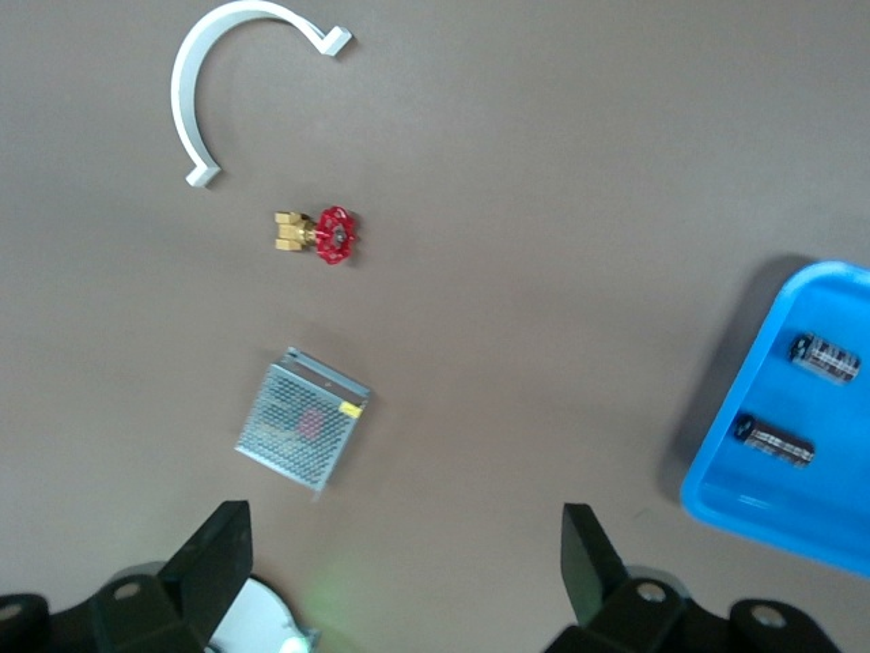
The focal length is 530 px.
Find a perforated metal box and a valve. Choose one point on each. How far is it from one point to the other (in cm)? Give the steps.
Perforated metal box: pixel (306, 411), depth ≈ 52.0 cm
Valve: pixel (331, 237), depth ≈ 46.3 cm
Difference in the image plane ≈ 16.6 cm
Depth difference = 52.0 - 46.3 = 5.7 cm
Distance = √(difference in the image plane² + depth difference²) = √(16.6² + 5.7²) = 17.6 cm
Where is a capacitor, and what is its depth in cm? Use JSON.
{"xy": [756, 434], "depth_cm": 47.2}
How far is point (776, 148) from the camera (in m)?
0.437
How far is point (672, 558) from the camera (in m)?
0.554
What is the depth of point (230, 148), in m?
0.498
